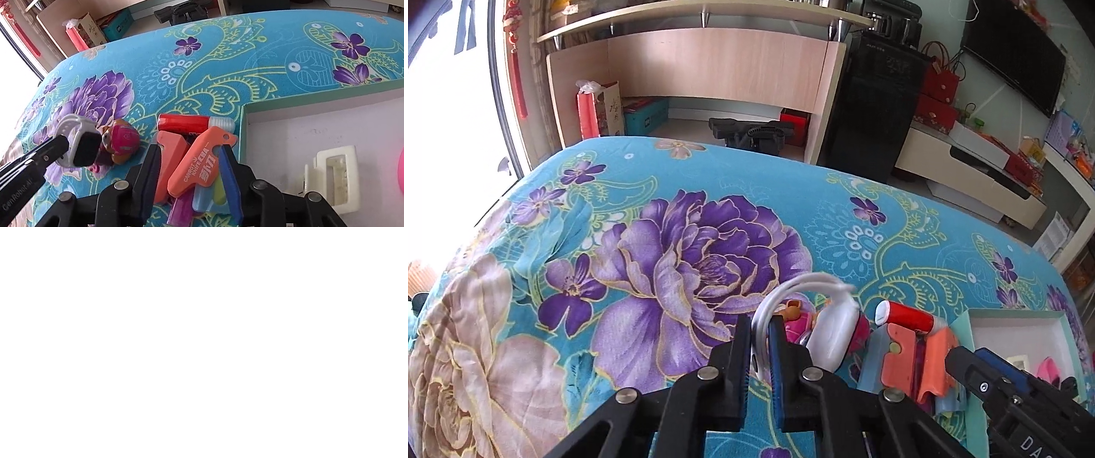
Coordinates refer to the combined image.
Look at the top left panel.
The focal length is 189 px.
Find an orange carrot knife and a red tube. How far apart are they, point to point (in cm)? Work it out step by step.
Orange carrot knife: at (204, 166), depth ~ 14.1 cm
Red tube: at (185, 123), depth ~ 18.2 cm
Difference in the image plane ~ 3.3 cm
Depth difference = 18.2 - 14.1 = 4.1 cm
Straight-line distance = sqrt(difference in the image plane**2 + depth difference**2) = sqrt(3.3**2 + 4.1**2) = 5.3 cm
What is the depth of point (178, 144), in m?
0.171
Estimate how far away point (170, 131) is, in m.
0.186
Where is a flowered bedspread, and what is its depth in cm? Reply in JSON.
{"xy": [219, 49], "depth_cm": 25.2}
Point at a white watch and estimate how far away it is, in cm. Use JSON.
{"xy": [77, 141], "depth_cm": 15.0}
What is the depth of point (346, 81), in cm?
16.1
